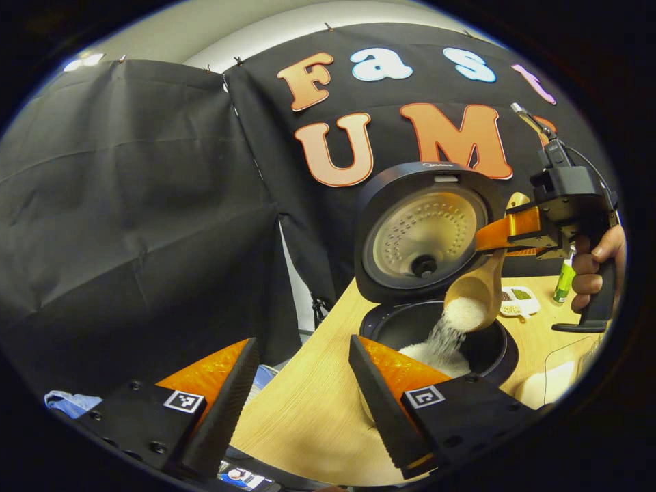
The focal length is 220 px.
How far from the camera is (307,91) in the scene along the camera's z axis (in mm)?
690

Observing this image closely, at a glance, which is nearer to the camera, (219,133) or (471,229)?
(471,229)

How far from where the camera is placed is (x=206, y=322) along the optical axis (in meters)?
0.613

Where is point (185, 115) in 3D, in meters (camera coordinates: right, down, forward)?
(-0.496, -0.561, 0.537)

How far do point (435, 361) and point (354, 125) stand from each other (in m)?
0.828

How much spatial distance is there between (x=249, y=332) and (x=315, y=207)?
2.349 feet

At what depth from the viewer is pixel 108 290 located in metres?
0.287

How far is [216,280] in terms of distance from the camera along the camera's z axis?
2.150ft

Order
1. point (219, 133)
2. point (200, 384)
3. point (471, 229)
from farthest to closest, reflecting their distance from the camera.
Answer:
point (219, 133), point (471, 229), point (200, 384)

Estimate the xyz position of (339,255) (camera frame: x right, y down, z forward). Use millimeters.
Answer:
(57, 52, 1011)

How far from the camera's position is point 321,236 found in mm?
1036

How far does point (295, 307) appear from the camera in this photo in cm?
120.1

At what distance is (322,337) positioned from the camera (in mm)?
512

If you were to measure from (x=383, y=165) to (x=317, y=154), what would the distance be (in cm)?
27.7

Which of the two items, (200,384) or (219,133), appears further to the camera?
(219,133)

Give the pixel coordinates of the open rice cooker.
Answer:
[439, 342]

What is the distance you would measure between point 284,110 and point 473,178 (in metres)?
0.887

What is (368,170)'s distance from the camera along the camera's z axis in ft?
2.456
